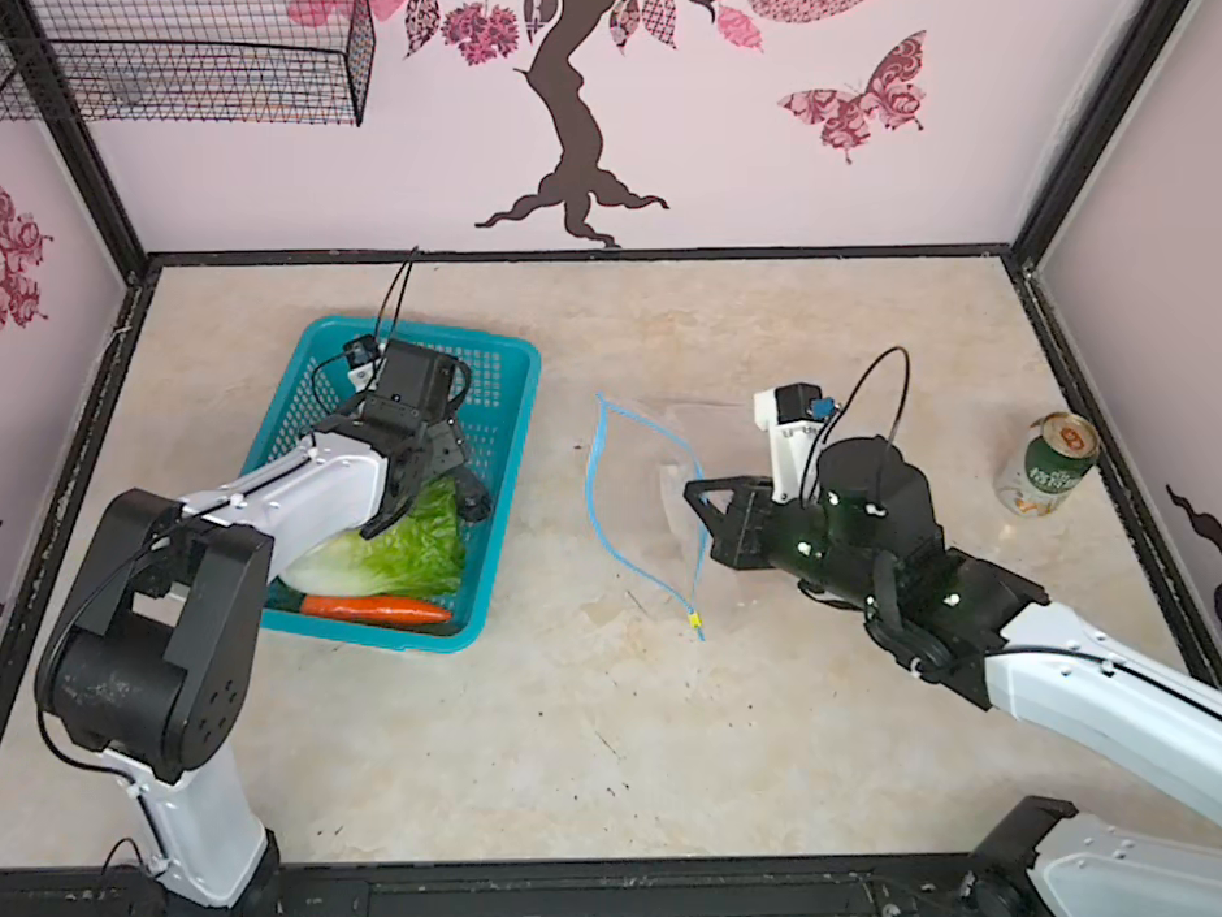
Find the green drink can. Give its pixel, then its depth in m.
(1052, 455), 0.916 m
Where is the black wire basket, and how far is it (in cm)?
(138, 24), 96.5 cm
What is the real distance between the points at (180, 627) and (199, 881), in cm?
24.2
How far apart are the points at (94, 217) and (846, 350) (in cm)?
94.6
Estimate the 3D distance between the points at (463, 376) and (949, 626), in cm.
41.8
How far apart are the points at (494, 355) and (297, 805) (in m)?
0.47
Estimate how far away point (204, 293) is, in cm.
122.7
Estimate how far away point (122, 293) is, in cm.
127.6
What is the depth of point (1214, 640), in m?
0.96
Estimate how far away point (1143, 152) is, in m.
1.10
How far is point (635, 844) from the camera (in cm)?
80.2
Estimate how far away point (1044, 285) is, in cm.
125.9
